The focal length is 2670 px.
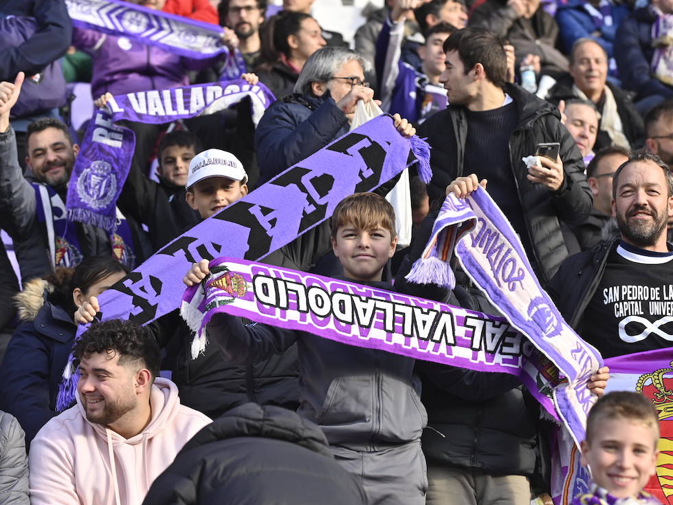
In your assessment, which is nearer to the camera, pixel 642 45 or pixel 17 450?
pixel 17 450

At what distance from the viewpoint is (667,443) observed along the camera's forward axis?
10.9m

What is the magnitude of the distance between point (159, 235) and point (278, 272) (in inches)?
160

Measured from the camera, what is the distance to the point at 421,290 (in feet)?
35.5

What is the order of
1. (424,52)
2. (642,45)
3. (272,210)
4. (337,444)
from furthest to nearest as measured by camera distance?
(642,45) → (424,52) → (272,210) → (337,444)

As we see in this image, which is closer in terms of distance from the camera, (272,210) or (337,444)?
(337,444)

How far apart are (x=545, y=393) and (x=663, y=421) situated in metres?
0.61

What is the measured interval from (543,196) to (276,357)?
67.8 inches

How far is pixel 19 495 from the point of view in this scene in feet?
33.2

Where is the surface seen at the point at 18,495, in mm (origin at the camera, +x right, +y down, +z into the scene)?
(-1204, 918, 10117)

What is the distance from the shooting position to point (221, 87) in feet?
52.5

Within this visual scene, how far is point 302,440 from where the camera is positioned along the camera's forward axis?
22.8 feet

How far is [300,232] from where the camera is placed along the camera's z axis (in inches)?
473

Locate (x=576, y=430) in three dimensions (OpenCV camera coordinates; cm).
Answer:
(93, 69, 1031)

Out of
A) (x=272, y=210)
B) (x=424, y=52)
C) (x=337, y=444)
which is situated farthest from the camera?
(x=424, y=52)

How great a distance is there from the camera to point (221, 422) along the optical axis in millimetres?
6889

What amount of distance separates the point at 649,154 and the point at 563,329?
1.55m

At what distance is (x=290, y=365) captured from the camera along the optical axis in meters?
11.5

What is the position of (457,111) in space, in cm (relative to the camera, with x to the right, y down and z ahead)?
(59, -68, 1296)

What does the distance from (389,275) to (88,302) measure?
133 cm

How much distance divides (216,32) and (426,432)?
815 cm

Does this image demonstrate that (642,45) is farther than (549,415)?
Yes

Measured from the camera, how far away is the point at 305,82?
44.5ft
